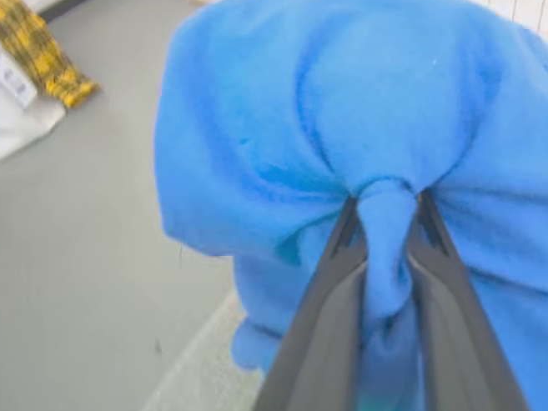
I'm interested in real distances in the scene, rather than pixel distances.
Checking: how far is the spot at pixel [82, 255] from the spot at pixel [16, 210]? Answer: I'd say 24.6 centimetres.
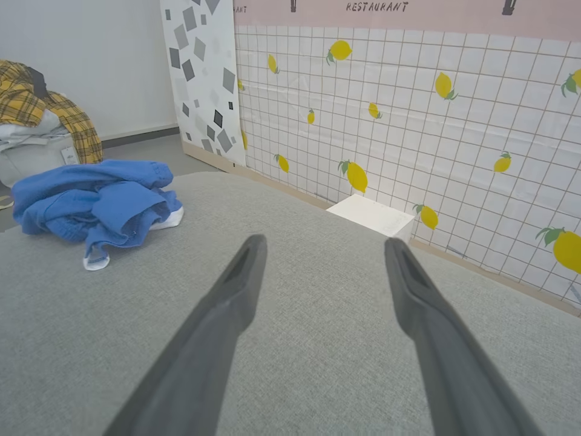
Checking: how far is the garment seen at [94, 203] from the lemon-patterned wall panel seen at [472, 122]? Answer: I'd say 75.6 centimetres.
